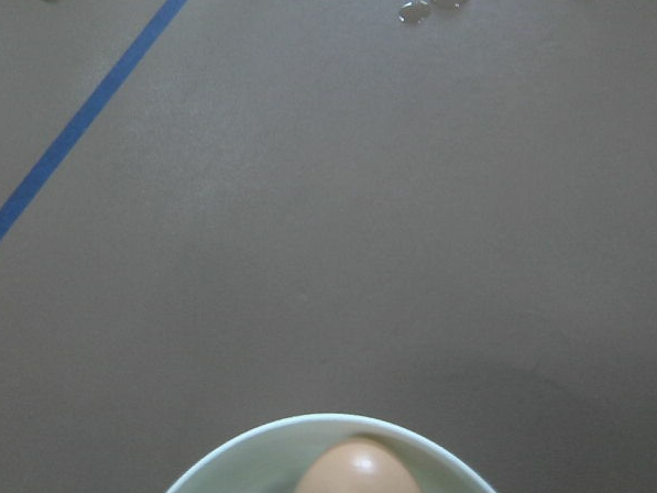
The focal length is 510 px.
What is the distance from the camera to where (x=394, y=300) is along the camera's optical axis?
21.0 cm

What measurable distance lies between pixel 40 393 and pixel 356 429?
0.414 ft

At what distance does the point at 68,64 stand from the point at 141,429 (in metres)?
0.185

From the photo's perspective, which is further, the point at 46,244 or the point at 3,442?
the point at 46,244

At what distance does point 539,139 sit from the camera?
24.0 cm

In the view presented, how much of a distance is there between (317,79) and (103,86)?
0.106 metres

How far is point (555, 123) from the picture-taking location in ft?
0.799

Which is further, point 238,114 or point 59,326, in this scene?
point 238,114

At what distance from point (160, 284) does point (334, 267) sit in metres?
0.073

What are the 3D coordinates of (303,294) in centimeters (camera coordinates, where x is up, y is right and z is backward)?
(-2.0, -1.0, -21.0)

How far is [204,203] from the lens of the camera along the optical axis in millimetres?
227

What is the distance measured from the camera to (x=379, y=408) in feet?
0.633

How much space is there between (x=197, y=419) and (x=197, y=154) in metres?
0.118

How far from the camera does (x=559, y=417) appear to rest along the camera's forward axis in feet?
0.629

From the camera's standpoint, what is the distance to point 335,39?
0.869ft

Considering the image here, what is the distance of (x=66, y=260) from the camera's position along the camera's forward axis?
0.216m

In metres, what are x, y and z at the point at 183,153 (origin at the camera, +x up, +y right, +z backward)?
(0.043, -0.068, -0.237)

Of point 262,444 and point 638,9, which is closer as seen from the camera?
point 262,444

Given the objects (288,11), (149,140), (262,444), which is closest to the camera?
(262,444)

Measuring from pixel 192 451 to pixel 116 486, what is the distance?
0.094ft

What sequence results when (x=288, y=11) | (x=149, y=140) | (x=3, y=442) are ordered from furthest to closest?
(x=288, y=11) → (x=149, y=140) → (x=3, y=442)

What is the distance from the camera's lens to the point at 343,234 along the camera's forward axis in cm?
22.1

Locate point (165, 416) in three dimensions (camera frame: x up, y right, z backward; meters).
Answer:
(-0.064, -0.061, -0.191)
